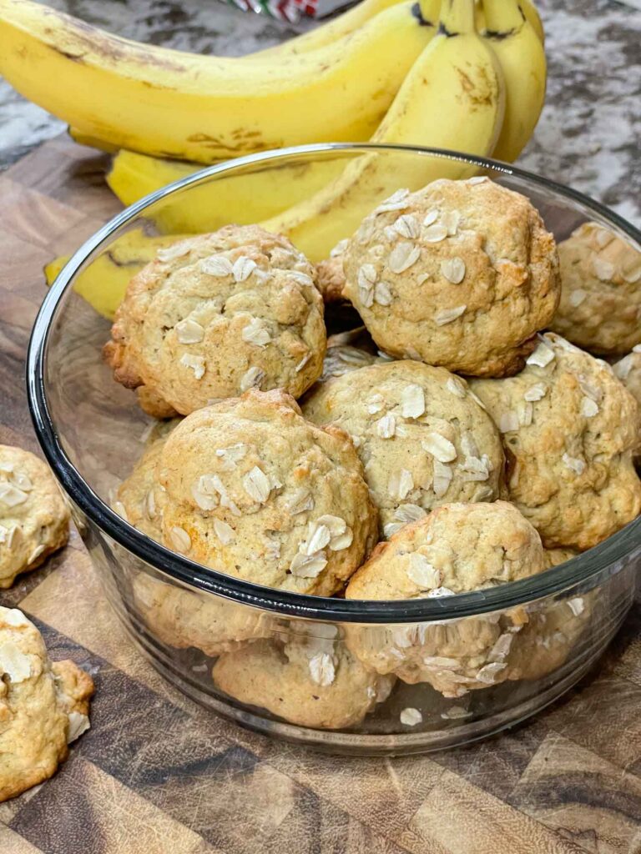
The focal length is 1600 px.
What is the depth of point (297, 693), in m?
0.446
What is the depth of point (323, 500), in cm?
42.8
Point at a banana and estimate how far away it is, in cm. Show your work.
Position in the image: (218, 191)
Opposite edges: (112, 189), (341, 171)
Span in pixels = √((341 - 112)² + (189 - 171)²) = 230 px
Actual span ≈ 8.2 cm
Distance = focal length · actual span / span in pixels = 1600 · 8.2 / 230 = 57.0 cm
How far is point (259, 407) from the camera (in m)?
0.441
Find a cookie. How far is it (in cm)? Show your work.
Position in the image: (169, 598)
Opposite edges: (128, 476), (217, 654)
Span in pixels = √((217 - 128)² + (654 - 476)²) = 199 px
Actual span ≈ 5.5 cm
Distance = focal length · actual span / span in pixels = 1600 · 5.5 / 199 = 44.2 cm
